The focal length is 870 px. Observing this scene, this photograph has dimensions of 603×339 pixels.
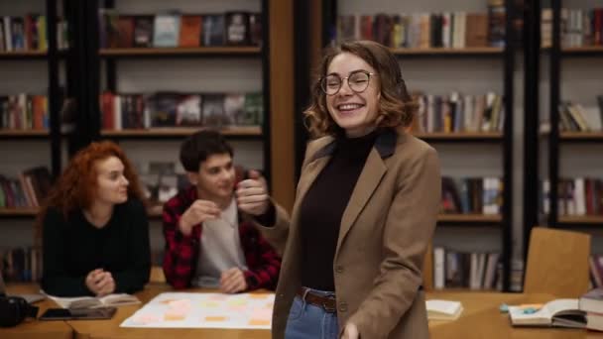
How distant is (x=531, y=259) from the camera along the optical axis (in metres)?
3.24

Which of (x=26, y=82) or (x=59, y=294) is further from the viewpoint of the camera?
(x=26, y=82)

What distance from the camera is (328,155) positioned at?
2039 millimetres

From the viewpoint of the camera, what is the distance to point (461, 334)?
258cm

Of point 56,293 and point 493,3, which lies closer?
point 56,293

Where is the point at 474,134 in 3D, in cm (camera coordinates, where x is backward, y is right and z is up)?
(-489, 97, 20)

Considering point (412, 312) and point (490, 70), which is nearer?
point (412, 312)

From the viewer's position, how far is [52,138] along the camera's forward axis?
16.8ft

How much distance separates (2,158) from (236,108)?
161 cm

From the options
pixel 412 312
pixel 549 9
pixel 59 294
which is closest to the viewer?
pixel 412 312

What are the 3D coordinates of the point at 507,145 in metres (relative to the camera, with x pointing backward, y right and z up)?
(-4.85, 1.15, 0.14)

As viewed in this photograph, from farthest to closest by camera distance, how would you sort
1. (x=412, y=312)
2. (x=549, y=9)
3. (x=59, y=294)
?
(x=549, y=9) → (x=59, y=294) → (x=412, y=312)

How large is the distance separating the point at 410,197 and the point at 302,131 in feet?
10.3

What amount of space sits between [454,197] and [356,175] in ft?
10.4

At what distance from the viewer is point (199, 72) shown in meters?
5.30

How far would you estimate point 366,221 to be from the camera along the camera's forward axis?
1851mm

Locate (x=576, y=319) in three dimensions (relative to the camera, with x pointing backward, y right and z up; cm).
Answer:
(-262, 83, -45)

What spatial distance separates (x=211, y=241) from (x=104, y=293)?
0.45m

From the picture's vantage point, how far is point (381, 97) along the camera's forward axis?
1.92 metres

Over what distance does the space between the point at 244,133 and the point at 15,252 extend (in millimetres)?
1622

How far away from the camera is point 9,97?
17.2ft

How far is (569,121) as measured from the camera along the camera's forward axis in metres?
4.82

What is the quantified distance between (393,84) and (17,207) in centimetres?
386
